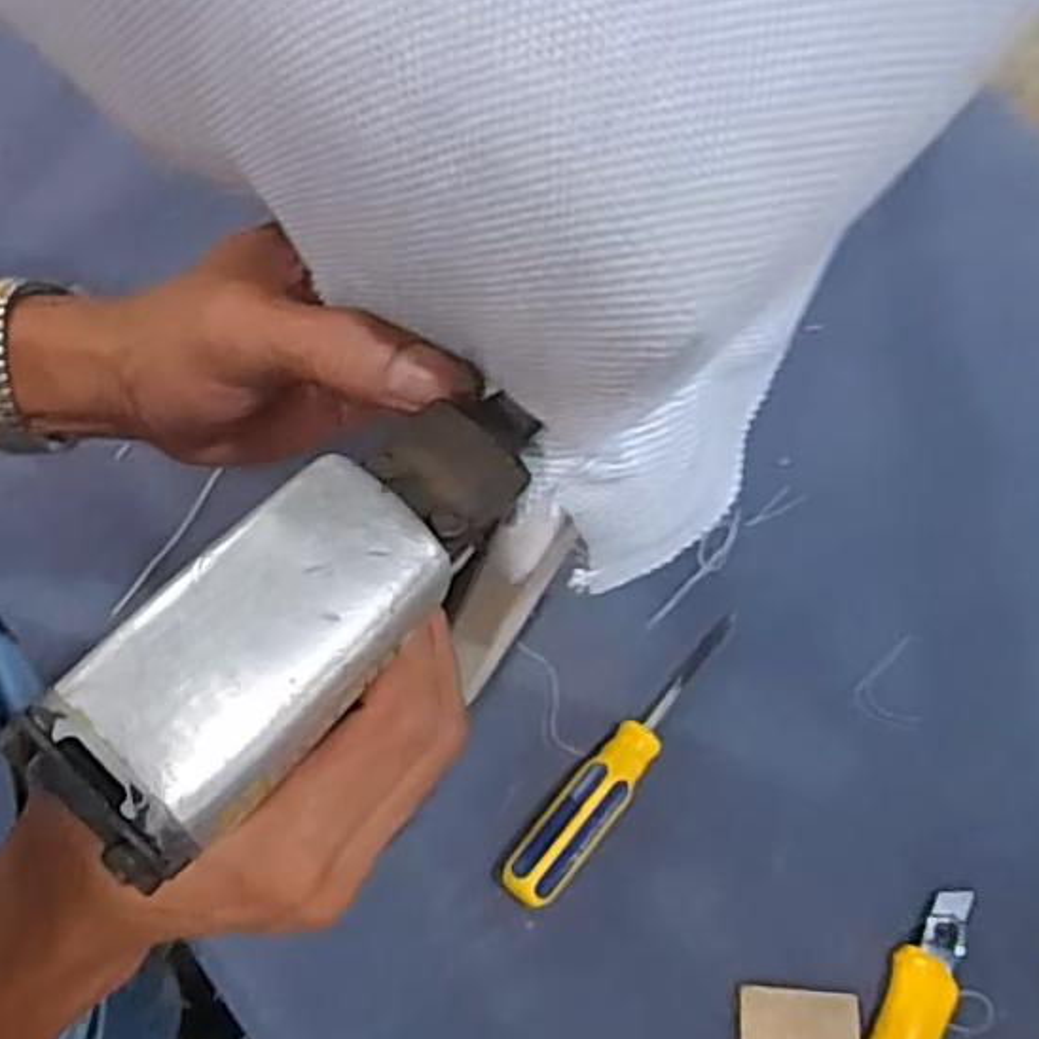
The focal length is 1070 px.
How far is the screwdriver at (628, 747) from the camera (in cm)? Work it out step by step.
Opposite edges: (731, 620), (514, 901)
Real span parallel to the image plane: about 19.6 cm
Span in pixels = sqrt((731 - 514)^2 + (901 - 620)^2) = 355 px
Distance from the camera = focal length * real span / span in pixels = 1070 * 19.6 / 355 = 59.1 cm
